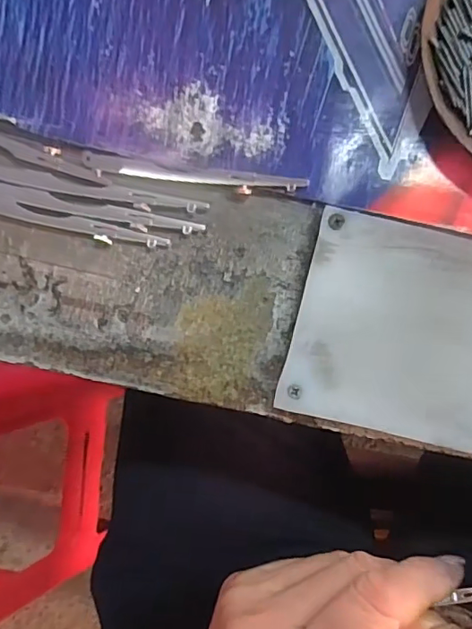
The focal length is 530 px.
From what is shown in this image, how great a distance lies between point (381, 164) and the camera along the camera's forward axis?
248mm

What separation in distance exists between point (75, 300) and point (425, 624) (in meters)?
0.205

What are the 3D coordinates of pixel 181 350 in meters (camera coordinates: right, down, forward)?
(-0.025, 0.019, 0.255)

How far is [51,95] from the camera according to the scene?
0.273m

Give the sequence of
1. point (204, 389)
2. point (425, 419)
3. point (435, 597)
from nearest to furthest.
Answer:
point (435, 597)
point (425, 419)
point (204, 389)

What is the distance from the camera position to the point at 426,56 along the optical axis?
237mm

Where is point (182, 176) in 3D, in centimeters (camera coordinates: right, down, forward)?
(-2.2, -5.9, 25.9)

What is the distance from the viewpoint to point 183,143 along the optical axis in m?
0.261

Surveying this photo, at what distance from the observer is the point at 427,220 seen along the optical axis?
240mm

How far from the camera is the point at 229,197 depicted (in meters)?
0.258

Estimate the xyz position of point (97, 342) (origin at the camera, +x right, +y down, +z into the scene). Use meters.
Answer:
(-0.064, 0.016, 0.260)

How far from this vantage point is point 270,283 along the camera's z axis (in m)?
0.251

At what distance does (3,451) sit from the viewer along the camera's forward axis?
36.73 inches

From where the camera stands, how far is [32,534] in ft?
3.131

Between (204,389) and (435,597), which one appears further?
(204,389)

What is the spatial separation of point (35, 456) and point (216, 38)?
2.804 ft

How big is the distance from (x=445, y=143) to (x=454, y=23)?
0.046 meters

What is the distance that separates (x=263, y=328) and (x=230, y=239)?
0.044m

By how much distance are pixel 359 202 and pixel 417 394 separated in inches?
3.59

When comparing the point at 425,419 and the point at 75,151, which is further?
the point at 75,151

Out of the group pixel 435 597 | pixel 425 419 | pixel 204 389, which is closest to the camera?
pixel 435 597

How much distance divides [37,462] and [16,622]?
303 mm
